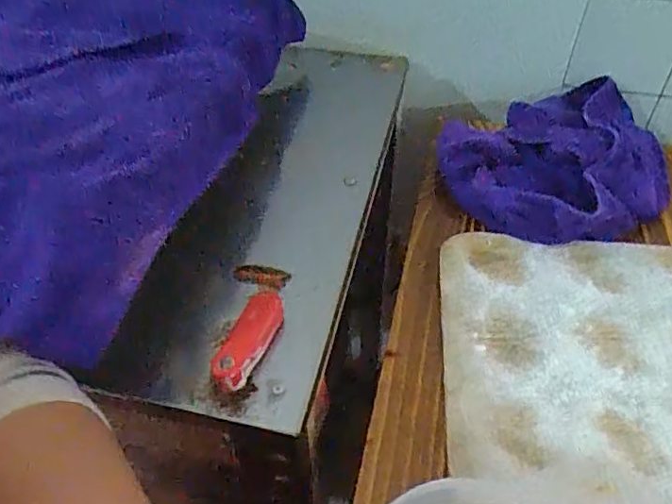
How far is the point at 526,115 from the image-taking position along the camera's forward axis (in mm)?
601

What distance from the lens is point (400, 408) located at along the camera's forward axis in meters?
0.413

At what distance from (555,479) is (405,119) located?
469 mm

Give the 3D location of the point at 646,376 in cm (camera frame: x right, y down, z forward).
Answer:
(22.3, 8.9, 42.2)

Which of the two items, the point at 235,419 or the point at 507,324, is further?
the point at 507,324

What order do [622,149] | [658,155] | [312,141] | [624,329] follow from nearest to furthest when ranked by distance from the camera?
[624,329] < [622,149] < [658,155] < [312,141]

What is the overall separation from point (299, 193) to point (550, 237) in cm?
65.1

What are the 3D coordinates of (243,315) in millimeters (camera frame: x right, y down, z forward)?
(-59, 41, 377)

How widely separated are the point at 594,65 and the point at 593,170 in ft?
0.706

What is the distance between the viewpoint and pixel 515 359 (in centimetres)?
42.9

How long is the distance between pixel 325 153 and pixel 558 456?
0.696 meters

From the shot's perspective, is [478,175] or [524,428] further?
[478,175]

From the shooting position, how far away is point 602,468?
371mm

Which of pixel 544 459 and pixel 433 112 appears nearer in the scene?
pixel 544 459

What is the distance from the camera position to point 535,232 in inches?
20.12

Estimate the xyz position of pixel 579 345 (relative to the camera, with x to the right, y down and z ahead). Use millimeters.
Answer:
(182, 70, 439)

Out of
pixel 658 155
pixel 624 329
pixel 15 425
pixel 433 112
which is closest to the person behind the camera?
pixel 15 425

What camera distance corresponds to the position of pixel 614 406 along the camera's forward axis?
40.4 centimetres

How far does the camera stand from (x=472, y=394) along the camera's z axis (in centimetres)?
40.8

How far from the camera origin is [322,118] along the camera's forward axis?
0.875 m

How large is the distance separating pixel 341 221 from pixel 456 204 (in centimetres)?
64.2

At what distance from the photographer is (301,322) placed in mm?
1323

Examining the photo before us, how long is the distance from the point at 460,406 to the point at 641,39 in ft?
1.512
